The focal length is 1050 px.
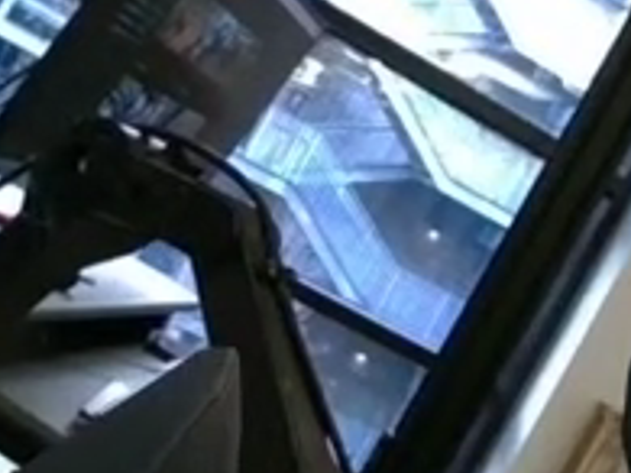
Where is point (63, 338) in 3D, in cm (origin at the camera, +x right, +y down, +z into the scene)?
(-30.9, 12.5, 129.5)

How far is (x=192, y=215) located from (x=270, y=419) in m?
0.11

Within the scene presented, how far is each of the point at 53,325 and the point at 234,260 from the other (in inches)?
30.11

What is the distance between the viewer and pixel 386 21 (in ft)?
11.33

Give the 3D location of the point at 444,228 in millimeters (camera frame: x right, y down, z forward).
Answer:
(433, -28, 3493)

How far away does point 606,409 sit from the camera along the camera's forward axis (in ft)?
11.59

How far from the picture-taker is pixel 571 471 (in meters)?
3.56

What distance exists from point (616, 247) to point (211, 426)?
3552 millimetres

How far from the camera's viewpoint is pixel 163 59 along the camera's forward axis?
50.11 inches

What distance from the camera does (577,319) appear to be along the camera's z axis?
3.52m

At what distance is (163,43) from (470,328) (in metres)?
0.69

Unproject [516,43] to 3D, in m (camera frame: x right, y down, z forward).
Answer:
(0.668, -0.641, 3.464)

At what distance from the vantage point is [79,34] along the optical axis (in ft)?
3.59

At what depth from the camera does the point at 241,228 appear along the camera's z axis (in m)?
0.54

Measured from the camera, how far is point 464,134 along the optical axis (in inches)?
136.69

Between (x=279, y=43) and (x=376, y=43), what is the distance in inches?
76.44

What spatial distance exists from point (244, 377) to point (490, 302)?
23.4 centimetres

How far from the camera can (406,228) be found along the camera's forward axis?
3.49 metres
